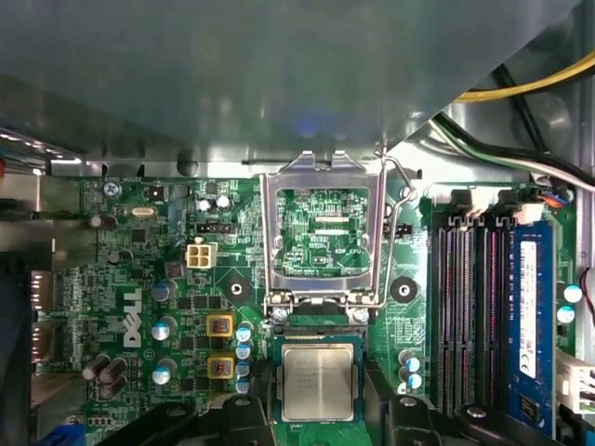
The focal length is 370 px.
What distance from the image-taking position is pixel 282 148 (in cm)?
14.2

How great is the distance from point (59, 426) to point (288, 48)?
0.600 feet

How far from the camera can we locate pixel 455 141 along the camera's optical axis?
0.160 meters

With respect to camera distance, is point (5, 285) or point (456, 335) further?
point (456, 335)

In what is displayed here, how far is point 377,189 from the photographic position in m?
0.143

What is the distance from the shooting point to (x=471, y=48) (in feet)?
0.205

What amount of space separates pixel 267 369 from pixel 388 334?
0.190 ft

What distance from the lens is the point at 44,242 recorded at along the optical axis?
133 millimetres

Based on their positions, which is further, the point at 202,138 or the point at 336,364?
the point at 336,364

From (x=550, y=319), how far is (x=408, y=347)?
58mm

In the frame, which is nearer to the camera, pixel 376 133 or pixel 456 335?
pixel 376 133

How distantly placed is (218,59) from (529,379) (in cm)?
16.2

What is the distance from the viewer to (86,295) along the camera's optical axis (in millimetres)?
163

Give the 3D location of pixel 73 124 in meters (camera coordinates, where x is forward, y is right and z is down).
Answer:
(0.112, -0.069, -0.032)

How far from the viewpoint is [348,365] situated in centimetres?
15.1

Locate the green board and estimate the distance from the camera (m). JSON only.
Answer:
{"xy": [139, 280], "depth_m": 0.164}

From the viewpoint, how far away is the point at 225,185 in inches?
6.49

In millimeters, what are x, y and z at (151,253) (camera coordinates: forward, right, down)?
(164, -66, 11)
